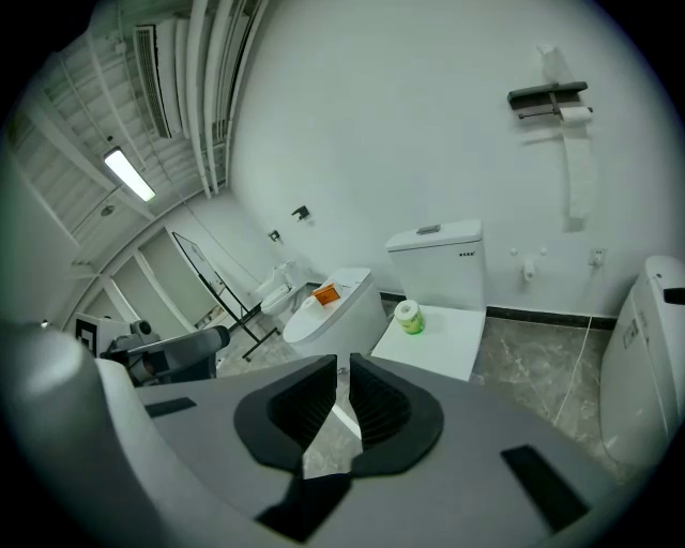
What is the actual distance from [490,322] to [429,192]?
0.845 m

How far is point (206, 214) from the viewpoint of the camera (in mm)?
2671

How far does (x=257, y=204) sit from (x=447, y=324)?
2.870 meters

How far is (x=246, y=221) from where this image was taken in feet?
10.271

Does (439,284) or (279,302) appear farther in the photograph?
(279,302)

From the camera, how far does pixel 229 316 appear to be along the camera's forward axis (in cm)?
283.6

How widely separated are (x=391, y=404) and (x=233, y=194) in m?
4.173

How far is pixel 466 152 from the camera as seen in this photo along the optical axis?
47.4 cm

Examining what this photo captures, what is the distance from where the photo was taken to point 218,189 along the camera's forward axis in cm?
276.2

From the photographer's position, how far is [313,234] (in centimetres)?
172.5

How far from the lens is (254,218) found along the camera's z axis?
2.884m

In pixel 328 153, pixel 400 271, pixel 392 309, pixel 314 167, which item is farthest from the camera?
pixel 392 309

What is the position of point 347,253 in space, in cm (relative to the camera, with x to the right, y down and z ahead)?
(3.8, -19.6, 149.9)

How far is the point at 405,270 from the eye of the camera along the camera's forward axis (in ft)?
2.157

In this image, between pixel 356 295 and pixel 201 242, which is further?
pixel 201 242

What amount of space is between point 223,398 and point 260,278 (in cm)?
372.5

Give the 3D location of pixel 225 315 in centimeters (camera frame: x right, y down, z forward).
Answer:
(-239.3, 83.6, 281.2)

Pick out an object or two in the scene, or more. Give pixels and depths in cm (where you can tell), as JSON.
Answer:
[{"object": "orange box", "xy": [326, 292], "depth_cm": 95.2}, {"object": "holder", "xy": [546, 97]}, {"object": "floor", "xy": [535, 376]}, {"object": "green roll", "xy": [407, 318], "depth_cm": 53.2}]
